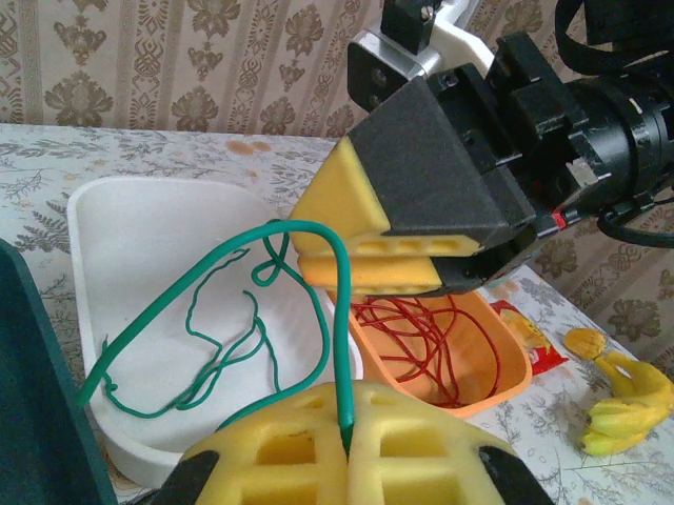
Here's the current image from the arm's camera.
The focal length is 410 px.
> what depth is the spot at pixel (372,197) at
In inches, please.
approximately 4.8 in
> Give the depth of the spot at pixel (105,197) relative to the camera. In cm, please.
approximately 32.3 cm
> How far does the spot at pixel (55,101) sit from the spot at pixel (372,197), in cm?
approximately 49.6 cm
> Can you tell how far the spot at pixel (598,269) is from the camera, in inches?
approximately 24.8 in
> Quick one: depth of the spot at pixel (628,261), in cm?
approximately 60.0 cm
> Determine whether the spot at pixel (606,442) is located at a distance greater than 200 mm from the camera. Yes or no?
yes
